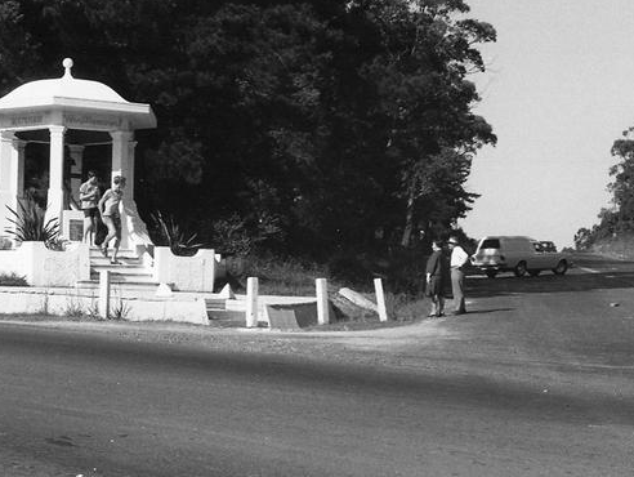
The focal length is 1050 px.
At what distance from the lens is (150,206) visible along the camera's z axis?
101 ft

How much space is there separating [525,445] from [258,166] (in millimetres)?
24518

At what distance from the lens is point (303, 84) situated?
3121 centimetres

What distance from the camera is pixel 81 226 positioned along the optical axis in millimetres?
24252

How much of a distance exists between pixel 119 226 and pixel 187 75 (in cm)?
743

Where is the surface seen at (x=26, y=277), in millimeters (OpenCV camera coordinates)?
(-6012, 815, 21620)

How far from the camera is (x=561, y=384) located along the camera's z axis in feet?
40.0

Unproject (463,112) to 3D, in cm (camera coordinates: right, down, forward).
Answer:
(646, -555, 4648)

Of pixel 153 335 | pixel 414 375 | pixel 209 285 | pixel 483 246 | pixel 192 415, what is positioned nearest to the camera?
pixel 192 415

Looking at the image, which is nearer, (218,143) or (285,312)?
(285,312)

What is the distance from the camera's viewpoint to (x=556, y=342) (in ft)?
56.7

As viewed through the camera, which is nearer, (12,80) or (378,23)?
(12,80)

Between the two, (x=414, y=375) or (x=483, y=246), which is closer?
(x=414, y=375)

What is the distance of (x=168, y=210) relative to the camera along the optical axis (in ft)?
102

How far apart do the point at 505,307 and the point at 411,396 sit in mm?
14613

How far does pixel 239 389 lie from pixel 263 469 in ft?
11.0

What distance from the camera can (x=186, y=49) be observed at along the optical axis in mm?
30196

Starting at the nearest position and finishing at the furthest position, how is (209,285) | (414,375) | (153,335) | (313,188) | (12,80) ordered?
(414,375)
(153,335)
(209,285)
(12,80)
(313,188)

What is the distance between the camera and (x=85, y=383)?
10.5m

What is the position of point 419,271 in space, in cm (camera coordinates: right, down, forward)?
(389, 125, 4010)

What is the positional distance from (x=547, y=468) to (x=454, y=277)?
15.1 m

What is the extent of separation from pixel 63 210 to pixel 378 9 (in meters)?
21.6

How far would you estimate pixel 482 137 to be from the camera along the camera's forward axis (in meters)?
50.7
